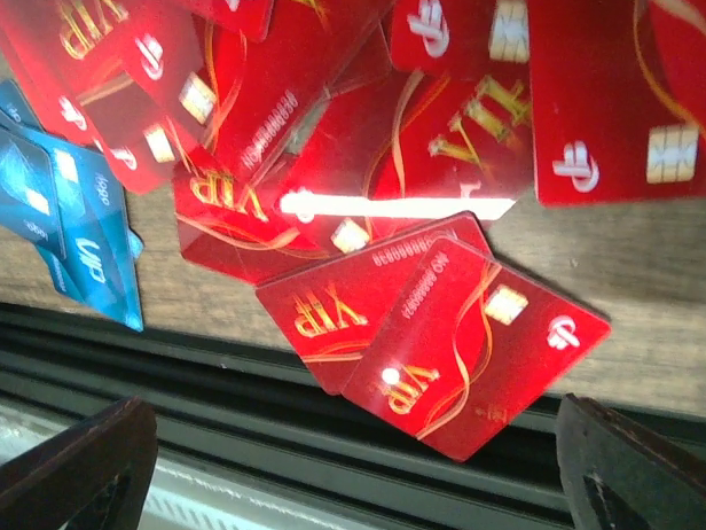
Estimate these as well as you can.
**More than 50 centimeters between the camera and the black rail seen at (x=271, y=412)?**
No.

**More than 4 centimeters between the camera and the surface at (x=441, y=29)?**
Yes.

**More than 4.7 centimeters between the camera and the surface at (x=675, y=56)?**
Yes.

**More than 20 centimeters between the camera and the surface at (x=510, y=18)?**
No.

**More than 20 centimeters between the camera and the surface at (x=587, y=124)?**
No.

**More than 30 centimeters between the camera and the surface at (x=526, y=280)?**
No.

